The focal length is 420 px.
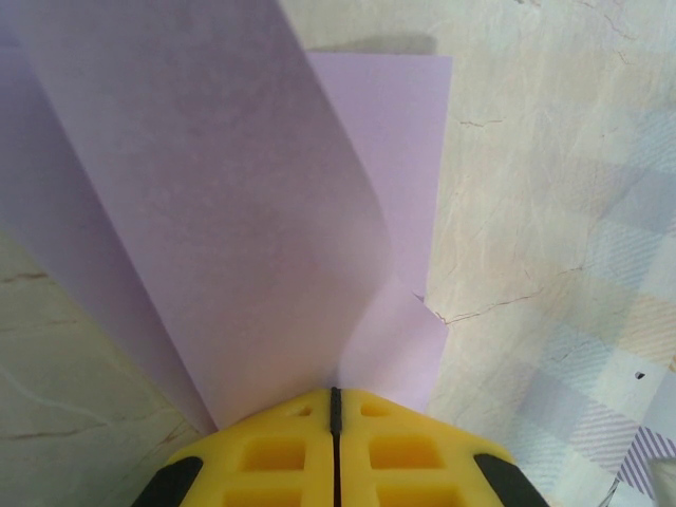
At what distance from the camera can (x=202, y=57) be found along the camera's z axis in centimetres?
5.2

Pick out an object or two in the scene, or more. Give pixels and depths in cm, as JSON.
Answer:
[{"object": "paper", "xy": [232, 211], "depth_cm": 6.2}]

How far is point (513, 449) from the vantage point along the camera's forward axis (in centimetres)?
20.1

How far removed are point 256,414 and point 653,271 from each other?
0.299 metres

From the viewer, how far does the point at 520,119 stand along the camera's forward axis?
10.6 cm

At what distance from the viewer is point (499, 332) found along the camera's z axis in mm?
143

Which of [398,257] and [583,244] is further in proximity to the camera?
[583,244]

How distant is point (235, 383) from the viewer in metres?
0.074

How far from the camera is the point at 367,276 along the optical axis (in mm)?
87

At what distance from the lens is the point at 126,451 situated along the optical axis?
65 mm

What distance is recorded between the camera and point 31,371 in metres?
0.052

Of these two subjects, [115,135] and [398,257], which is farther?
[398,257]

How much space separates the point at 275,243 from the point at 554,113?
95 mm

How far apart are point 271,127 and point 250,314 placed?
3.1 cm

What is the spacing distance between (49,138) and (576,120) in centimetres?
13.7

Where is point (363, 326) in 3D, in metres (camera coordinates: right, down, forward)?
(0.007, 0.016, 0.091)

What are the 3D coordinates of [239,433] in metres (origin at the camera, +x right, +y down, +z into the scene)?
(-0.016, 0.030, 0.070)

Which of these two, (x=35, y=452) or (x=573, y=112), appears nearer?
(x=35, y=452)
